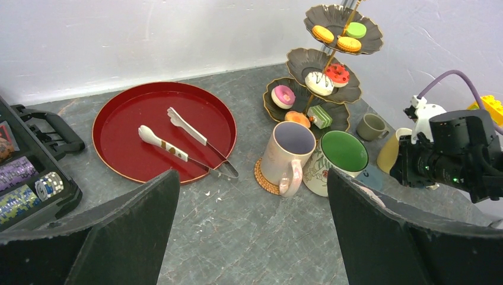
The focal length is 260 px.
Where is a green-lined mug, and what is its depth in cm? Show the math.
Location: (341, 154)
Edge pixels: (308, 188), (357, 138)
Span in pixels = √((357 − 308)² + (188 − 138)²) = 70 px
Actual span ≈ 14.6 cm
Distance from the camera = focal length × actual span ÷ span in pixels = 260 × 14.6 ÷ 70 = 54.2 cm
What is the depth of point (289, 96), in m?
0.699
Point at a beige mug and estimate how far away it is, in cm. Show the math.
Location: (292, 141)
Edge pixels: (276, 184), (299, 123)
Span in pixels = √((299 − 276)² + (184 − 123)²) = 65 px
Actual span ≈ 13.3 cm
Distance from the camera = focal length × actual span ÷ span in pixels = 260 × 13.3 ÷ 65 = 53.2 cm
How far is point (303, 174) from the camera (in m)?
0.563
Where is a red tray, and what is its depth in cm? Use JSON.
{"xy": [137, 160], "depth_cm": 52.1}
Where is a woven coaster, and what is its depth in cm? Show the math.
Location: (271, 188)
Edge pixels: (255, 164), (273, 194)
Span in pixels = √((273 − 255)² + (194 − 164)²) = 35 px
Actual span ≈ 7.8 cm
Distance from the camera = focal length × actual span ÷ span in pixels = 260 × 7.8 ÷ 35 = 57.9 cm
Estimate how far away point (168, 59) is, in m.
0.673
